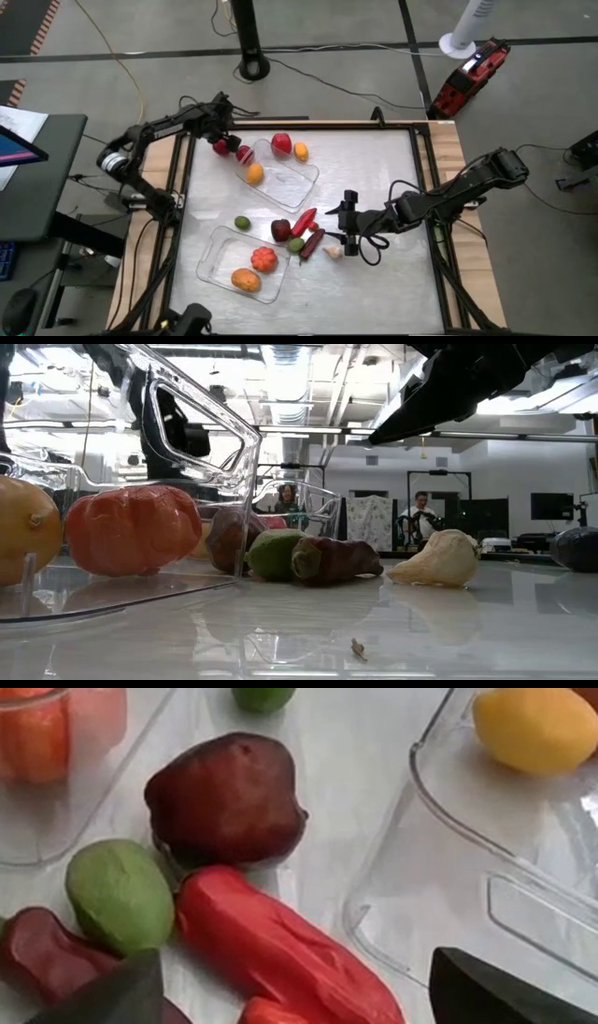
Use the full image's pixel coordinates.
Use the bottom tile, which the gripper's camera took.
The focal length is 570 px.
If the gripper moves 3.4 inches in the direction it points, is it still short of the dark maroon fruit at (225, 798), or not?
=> Yes
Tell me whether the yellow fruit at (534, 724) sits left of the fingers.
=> No
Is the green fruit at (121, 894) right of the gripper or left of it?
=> left
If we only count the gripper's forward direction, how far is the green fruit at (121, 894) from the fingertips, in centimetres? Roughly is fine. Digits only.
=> 12
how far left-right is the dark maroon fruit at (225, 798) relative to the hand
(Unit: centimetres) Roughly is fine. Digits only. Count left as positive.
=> 2
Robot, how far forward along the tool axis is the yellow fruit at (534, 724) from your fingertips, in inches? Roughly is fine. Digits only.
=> 10
